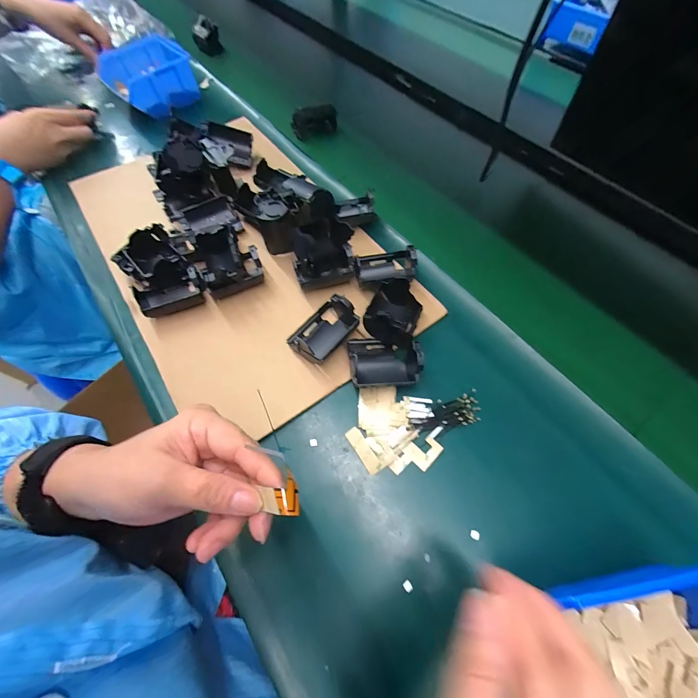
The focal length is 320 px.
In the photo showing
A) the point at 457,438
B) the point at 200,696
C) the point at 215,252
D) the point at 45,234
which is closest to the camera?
the point at 200,696

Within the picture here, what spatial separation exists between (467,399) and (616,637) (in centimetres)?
19.3

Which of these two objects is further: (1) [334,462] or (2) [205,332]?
(2) [205,332]

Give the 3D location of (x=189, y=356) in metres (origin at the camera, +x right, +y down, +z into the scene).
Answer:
(-0.180, 0.008, 0.361)

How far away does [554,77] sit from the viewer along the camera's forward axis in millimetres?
783

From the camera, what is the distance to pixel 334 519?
0.931ft

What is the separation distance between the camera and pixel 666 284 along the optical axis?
1.599 ft

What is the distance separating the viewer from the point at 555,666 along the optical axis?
13.2 centimetres

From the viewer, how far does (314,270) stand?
1.293ft

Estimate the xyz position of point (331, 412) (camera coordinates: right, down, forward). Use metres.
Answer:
(-0.018, 0.065, 0.323)

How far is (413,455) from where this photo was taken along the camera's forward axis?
29.9 cm

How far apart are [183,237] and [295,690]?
17.05 inches

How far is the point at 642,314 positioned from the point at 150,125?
0.913 meters

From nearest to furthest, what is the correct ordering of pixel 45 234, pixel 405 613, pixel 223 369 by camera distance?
pixel 405 613 → pixel 223 369 → pixel 45 234

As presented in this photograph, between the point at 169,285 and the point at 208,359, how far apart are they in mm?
101

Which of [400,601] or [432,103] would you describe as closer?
[400,601]

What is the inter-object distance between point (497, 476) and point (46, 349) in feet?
2.855

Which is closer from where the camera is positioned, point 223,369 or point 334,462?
point 334,462

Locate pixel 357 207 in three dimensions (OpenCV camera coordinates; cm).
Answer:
(1.2, -19.7, 44.6)

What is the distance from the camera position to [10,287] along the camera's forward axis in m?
0.537

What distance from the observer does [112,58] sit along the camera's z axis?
0.607m

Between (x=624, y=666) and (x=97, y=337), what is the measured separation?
3.008 ft

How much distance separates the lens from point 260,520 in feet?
0.584
